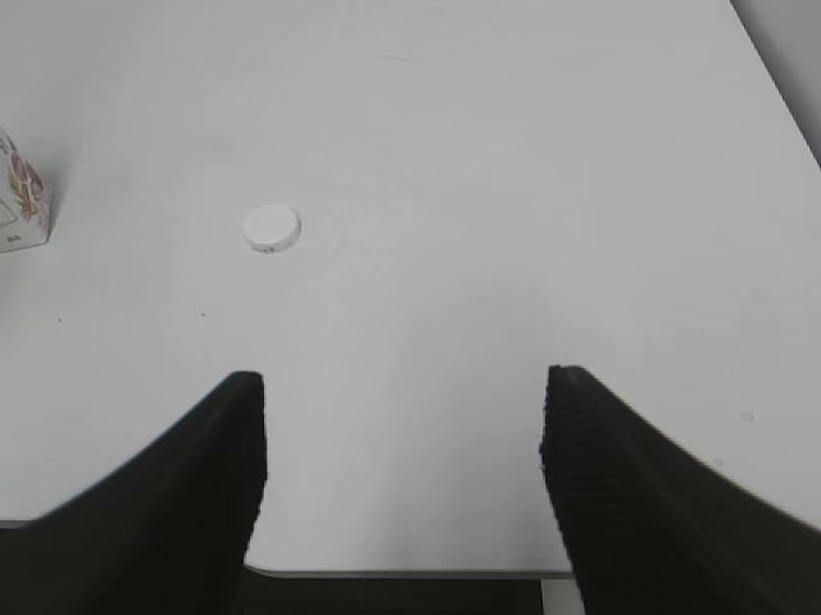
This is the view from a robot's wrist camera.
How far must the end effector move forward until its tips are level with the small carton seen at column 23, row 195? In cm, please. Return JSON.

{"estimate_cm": 31.0}

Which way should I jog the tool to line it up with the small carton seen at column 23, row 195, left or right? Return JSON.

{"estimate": "left"}

